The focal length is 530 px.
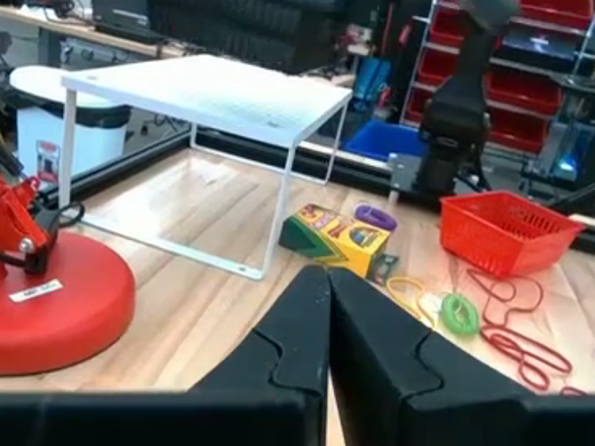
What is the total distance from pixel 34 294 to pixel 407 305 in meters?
0.313

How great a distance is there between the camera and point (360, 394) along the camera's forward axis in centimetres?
7.7

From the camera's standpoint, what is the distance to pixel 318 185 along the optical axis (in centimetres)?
73.6

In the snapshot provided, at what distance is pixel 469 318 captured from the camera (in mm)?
480

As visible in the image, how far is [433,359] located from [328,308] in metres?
0.022

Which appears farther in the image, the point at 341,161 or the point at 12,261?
the point at 341,161

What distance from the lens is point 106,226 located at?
1.635ft

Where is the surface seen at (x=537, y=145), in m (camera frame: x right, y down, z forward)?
(1.721, -0.561, 3.802)

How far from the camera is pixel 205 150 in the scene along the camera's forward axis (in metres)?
0.776

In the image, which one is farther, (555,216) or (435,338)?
(555,216)

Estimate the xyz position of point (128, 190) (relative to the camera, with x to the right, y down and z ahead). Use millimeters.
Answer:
(-192, -37, 590)

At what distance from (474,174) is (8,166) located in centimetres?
64.5

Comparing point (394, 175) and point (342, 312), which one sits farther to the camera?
point (394, 175)

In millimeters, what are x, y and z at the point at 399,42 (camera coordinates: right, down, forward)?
(713, -1264, 3659)

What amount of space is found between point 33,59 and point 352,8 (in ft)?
10.213

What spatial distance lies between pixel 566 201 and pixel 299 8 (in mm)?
529

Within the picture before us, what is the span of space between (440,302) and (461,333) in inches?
1.91

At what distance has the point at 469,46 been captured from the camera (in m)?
0.660

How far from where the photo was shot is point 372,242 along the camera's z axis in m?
0.530

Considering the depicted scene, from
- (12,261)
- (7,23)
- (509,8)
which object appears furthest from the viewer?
(7,23)

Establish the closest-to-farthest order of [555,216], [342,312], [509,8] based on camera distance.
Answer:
[342,312] < [509,8] < [555,216]

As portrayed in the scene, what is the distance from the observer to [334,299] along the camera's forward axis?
89 millimetres

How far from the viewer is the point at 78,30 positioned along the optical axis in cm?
205.9
